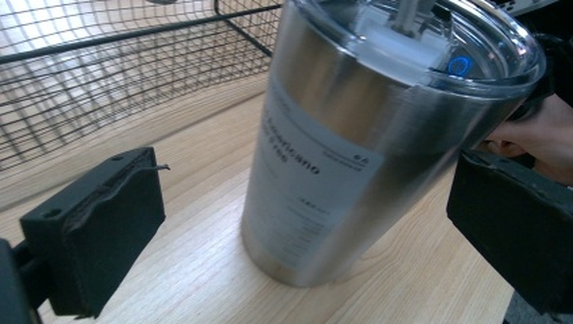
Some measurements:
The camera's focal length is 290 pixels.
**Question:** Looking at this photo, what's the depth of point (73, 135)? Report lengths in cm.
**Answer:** 23.8

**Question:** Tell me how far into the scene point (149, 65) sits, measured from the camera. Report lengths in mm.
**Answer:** 309

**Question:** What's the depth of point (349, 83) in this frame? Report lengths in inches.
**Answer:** 3.2

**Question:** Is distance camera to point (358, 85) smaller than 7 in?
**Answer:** Yes

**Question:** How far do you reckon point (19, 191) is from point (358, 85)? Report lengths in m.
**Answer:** 0.242

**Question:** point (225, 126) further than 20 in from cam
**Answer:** No

